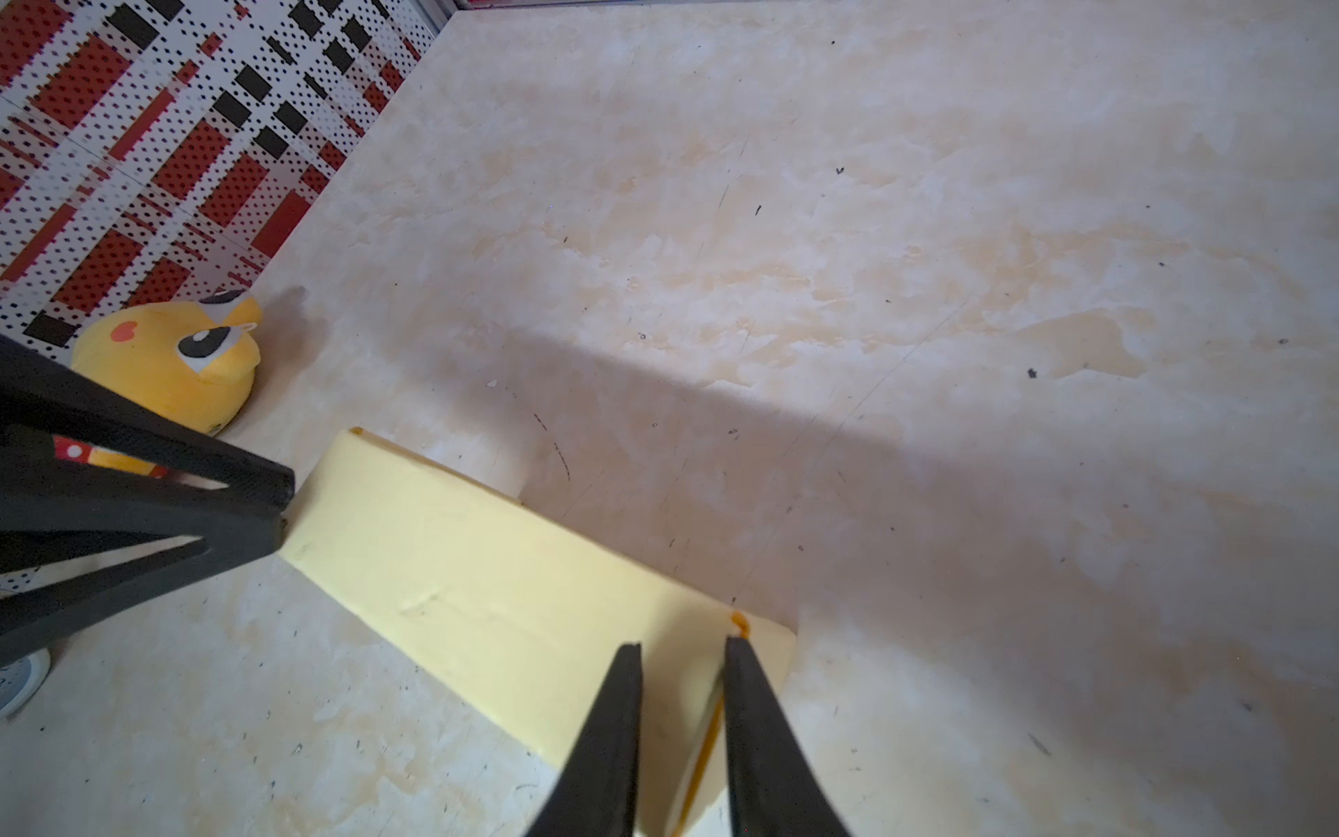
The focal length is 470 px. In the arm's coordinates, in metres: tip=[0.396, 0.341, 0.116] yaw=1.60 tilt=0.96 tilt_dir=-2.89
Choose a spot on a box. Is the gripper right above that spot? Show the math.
Box: pixel (470, 572)
Going straight down, the gripper lands at: (677, 679)
Offset right in the picture ~ -0.057 m
Offset up in the picture ~ 0.022 m
Picture right, in the arm's axes = (cos(yaw), sin(yaw)) = (cos(1.60), sin(1.60)) = (-0.029, 1.000)
Picture up, in the arm's axes = (-sin(yaw), cos(yaw)) = (-1.000, -0.029)
Move = offset right * picture right + offset up * picture up = -0.057 * (-0.029, 1.000) + 0.022 * (-1.000, -0.029) = (-0.020, -0.058) m
Target = tip + move = (0.396, 0.341) + (-0.020, -0.058) = (0.376, 0.283) m
Distance to move = sqrt((-0.020)**2 + (-0.058)**2) = 0.061 m
Lined up (within 0.02 m)? 0.061 >= 0.02, so no
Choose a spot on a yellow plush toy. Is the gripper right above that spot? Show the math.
Yellow plush toy: pixel (174, 362)
Going straight down, the gripper lands at: (677, 679)
Offset right in the picture ~ -0.354 m
Offset up in the picture ~ 0.160 m
Picture right, in the arm's axes = (cos(yaw), sin(yaw)) = (cos(1.60), sin(1.60)) = (-0.029, 1.000)
Picture up, in the arm's axes = (-sin(yaw), cos(yaw)) = (-1.000, -0.029)
Move = offset right * picture right + offset up * picture up = -0.354 * (-0.029, 1.000) + 0.160 * (-1.000, -0.029) = (-0.150, -0.359) m
Target = tip + move = (0.396, 0.341) + (-0.150, -0.359) = (0.246, -0.018) m
Distance to move = sqrt((-0.150)**2 + (-0.359)**2) = 0.389 m
Lined up (within 0.02 m)? 0.389 >= 0.02, so no
